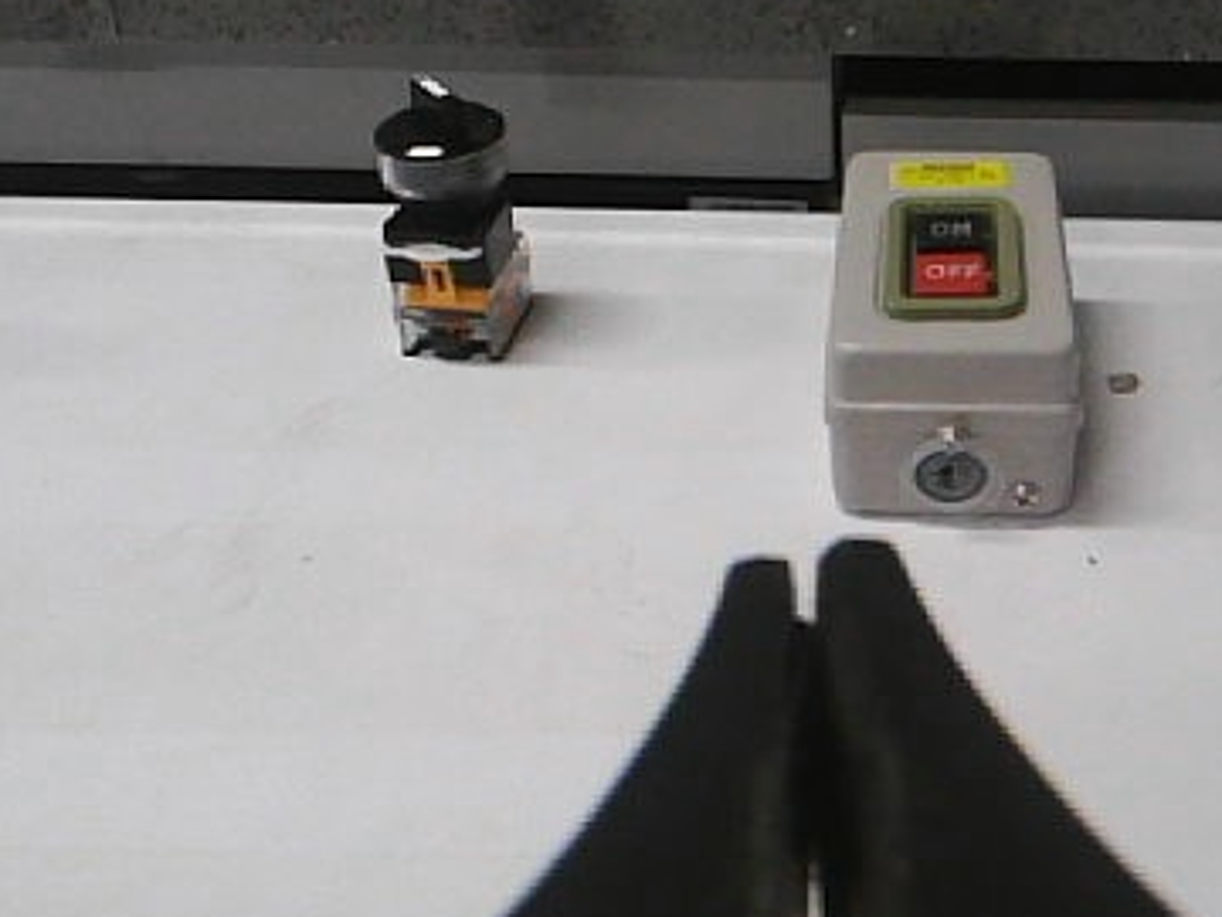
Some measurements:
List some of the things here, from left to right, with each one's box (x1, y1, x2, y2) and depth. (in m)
black orange electrical connector: [373, 78, 530, 360]; 0.444 m
gray switch box: [825, 153, 1083, 516]; 0.376 m

